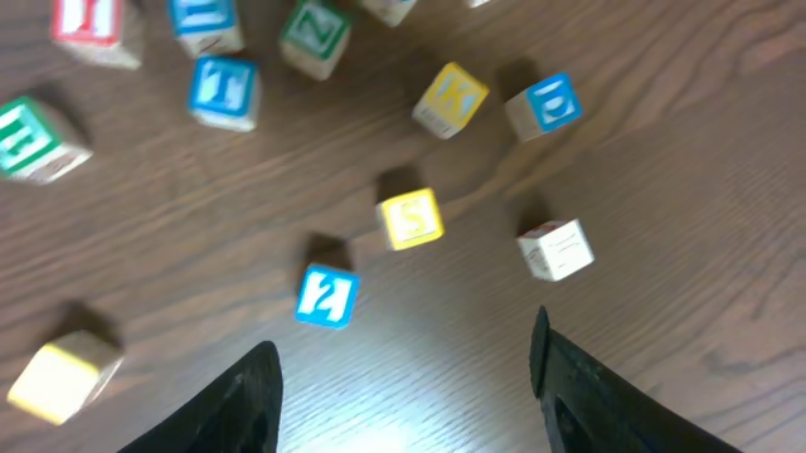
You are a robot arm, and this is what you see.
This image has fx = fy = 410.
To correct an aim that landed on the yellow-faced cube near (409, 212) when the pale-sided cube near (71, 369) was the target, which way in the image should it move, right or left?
Left
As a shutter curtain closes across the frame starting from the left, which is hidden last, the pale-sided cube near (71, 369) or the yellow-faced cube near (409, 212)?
The yellow-faced cube
